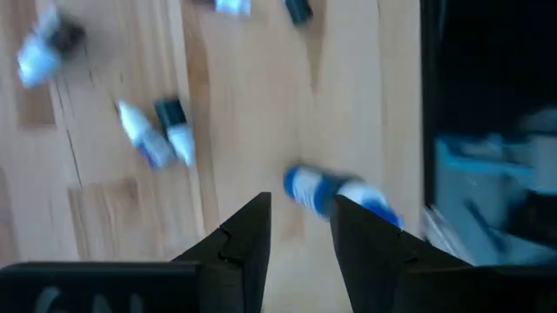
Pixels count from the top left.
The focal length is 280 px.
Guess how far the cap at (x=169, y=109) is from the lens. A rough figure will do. 0.19 m
